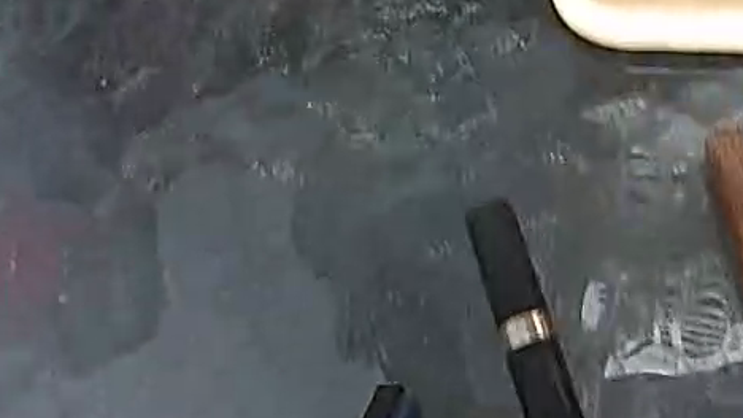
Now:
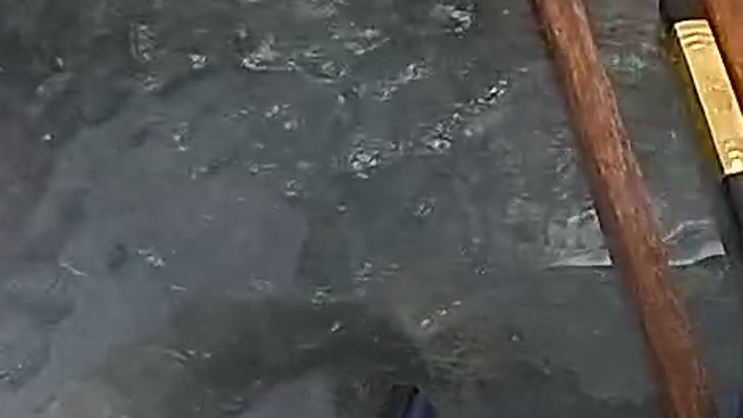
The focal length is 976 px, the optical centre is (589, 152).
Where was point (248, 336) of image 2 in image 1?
out of view
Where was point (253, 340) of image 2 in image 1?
out of view
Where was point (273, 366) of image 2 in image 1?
out of view
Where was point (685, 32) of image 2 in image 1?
out of view
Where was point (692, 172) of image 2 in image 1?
out of view
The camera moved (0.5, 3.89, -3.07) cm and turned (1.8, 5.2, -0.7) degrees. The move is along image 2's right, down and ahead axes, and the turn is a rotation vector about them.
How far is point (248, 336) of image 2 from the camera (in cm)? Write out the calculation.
Same point in image 1: out of view, so can't triangulate
Estimated depth ≈ 13.9 cm
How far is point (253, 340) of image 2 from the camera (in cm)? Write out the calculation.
Same point in image 1: out of view, so can't triangulate
Estimated depth ≈ 13.8 cm
